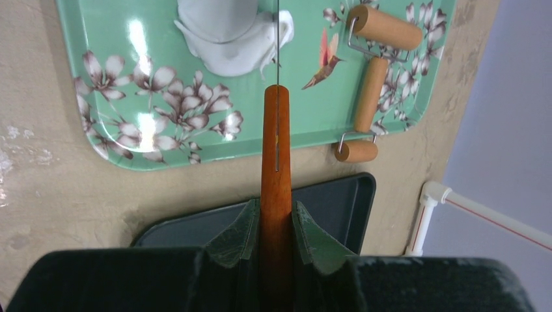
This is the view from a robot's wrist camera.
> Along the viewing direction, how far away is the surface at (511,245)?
approx. 55.0 cm
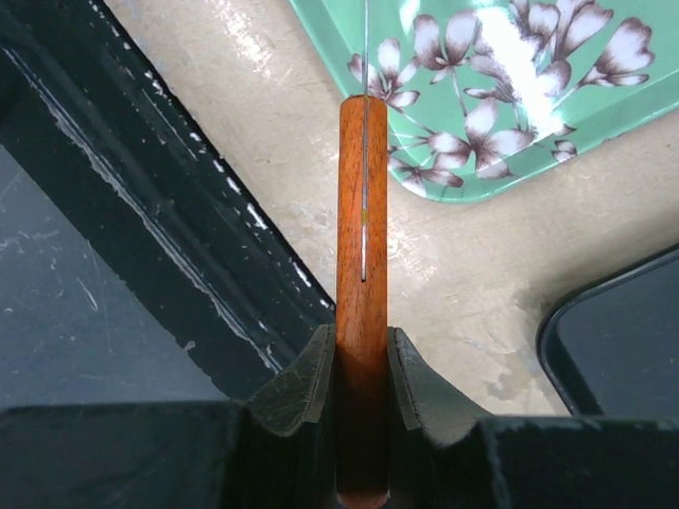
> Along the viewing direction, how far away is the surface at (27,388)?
approx. 38.4 cm
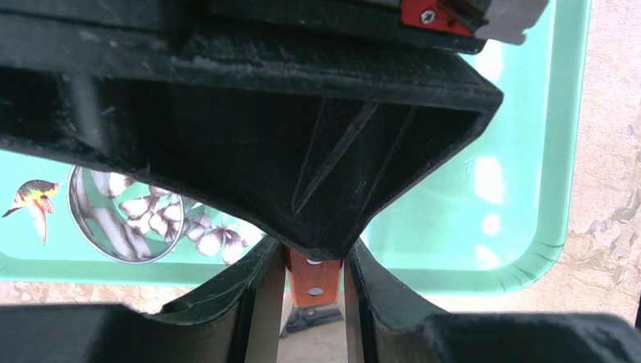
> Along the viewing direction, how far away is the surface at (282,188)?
approx. 8.3 cm
